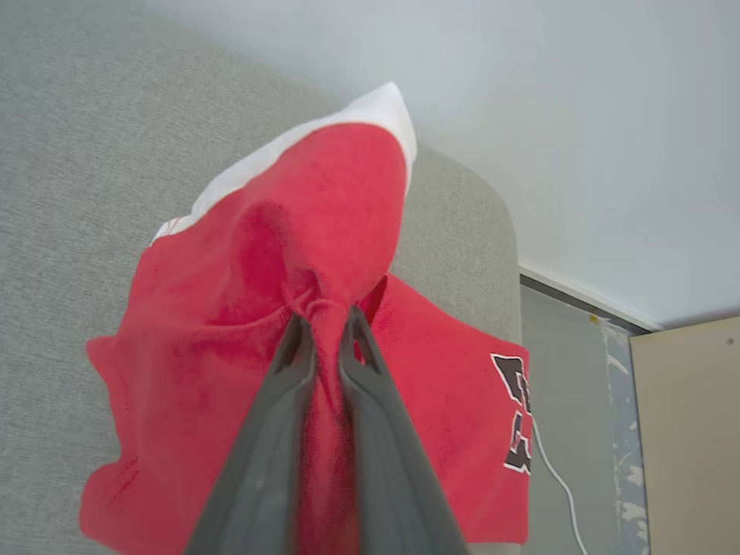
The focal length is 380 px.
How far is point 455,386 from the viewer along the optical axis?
28.7 centimetres

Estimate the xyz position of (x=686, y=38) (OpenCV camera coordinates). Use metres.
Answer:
(0.325, -0.246, 0.397)

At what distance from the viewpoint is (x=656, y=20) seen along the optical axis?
1.265 feet

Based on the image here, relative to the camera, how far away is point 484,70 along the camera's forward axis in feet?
1.489

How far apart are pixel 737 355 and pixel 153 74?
1.002 metres

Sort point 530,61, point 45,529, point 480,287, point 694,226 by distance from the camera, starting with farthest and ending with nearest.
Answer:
point 694,226 > point 530,61 > point 480,287 > point 45,529

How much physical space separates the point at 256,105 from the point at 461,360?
0.259 m

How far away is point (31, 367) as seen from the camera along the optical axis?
17.1cm

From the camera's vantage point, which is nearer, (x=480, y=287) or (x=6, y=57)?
(x=6, y=57)

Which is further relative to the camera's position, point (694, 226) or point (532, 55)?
point (694, 226)

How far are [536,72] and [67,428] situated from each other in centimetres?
54.0

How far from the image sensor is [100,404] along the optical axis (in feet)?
0.598

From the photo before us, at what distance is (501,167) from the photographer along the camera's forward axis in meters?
0.593

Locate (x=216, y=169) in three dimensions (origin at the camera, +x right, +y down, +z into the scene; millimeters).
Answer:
(-107, -75, 256)

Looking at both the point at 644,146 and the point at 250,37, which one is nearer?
the point at 250,37

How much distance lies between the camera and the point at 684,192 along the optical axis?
58.9 cm

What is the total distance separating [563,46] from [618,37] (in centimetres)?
5.2

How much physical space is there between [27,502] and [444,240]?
0.339 metres

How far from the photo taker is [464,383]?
0.960 ft

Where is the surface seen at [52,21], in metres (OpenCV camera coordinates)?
(-0.219, -0.178, 0.234)

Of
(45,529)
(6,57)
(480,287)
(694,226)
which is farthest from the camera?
(694,226)

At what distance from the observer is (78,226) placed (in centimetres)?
19.9

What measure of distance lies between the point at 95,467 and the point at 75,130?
195mm
